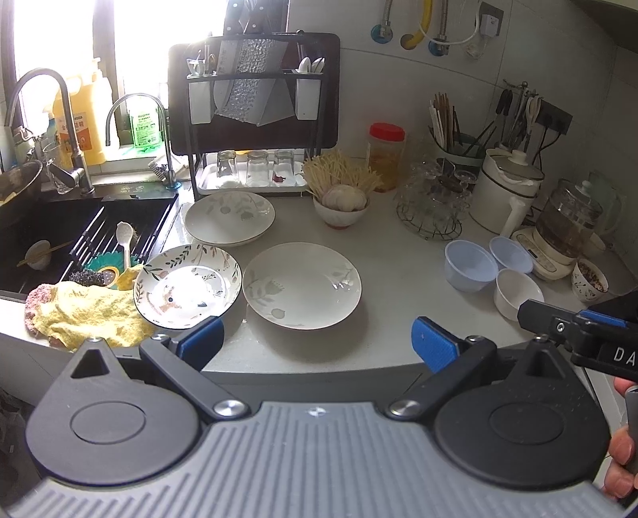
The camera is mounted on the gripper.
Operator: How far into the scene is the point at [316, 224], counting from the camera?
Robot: 64.3 centimetres or so.
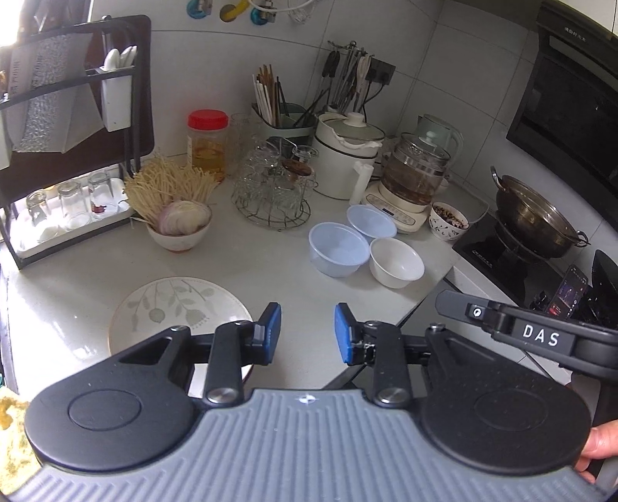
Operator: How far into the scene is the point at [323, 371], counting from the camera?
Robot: 38.5 centimetres or so.
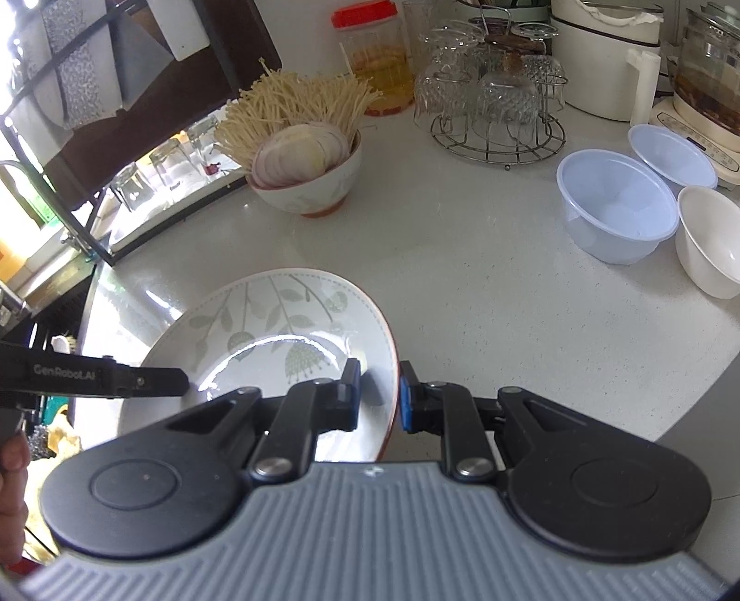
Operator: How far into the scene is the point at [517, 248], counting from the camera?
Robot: 26.9 centimetres or so.
